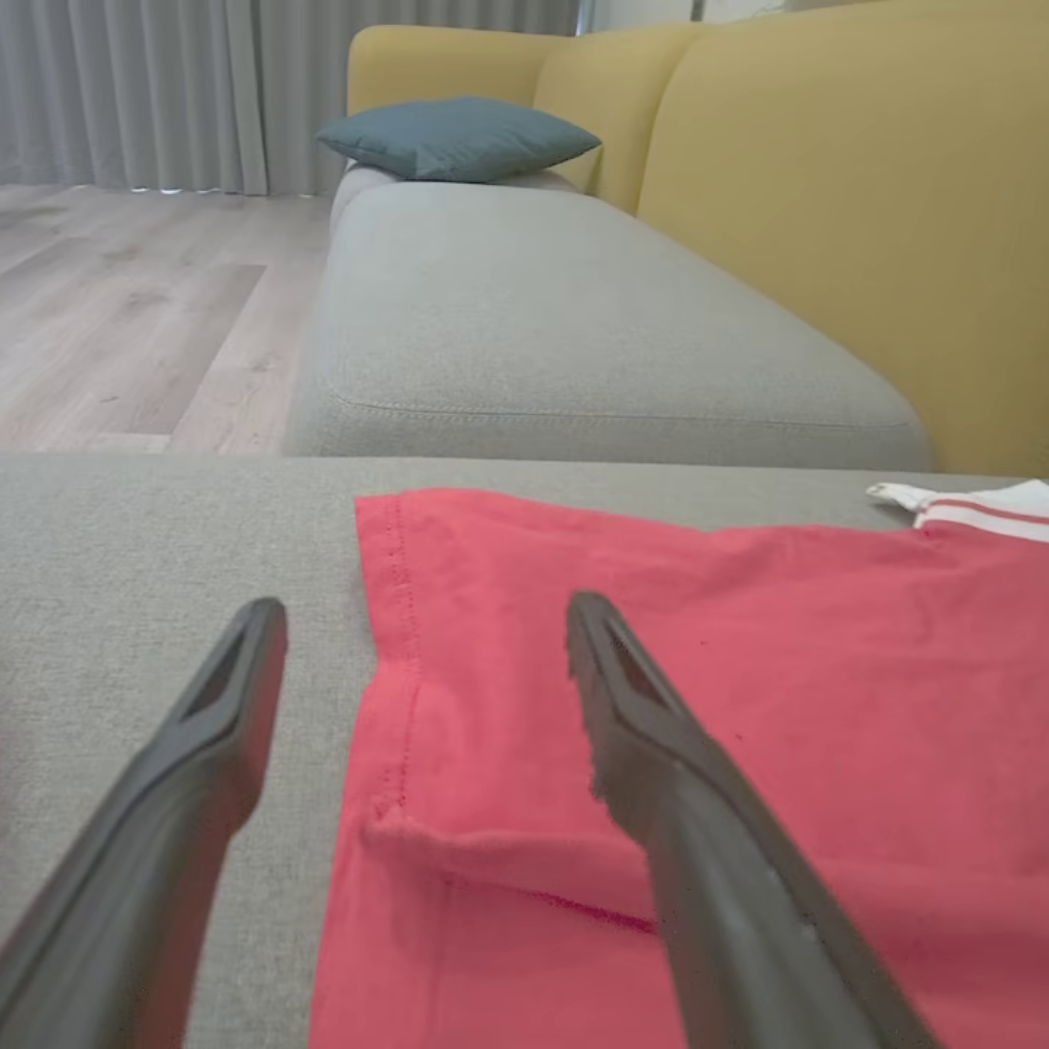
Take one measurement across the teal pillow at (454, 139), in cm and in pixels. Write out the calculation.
Real size ≈ 65.2 cm
Edges: (319, 139), (598, 139)
Size in the image = 598 - 319 = 279 px
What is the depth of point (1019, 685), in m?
0.248
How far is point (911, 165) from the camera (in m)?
0.695
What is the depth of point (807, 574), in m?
0.299
